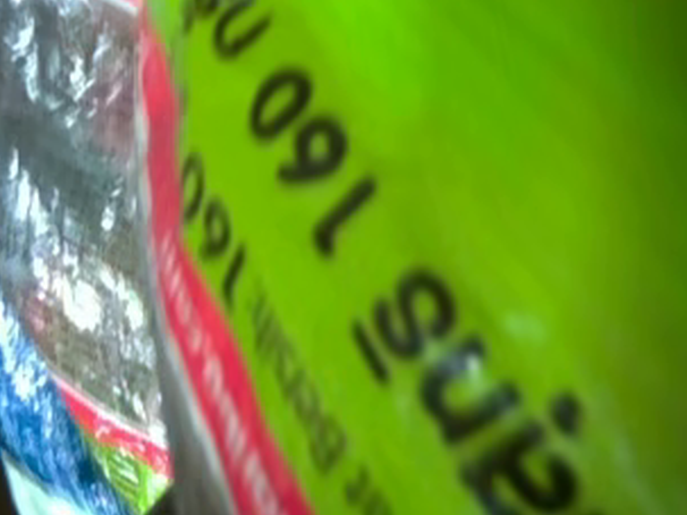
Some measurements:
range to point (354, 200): 6.1 cm.
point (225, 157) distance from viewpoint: 6.8 cm.
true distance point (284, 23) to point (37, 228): 8.4 cm.
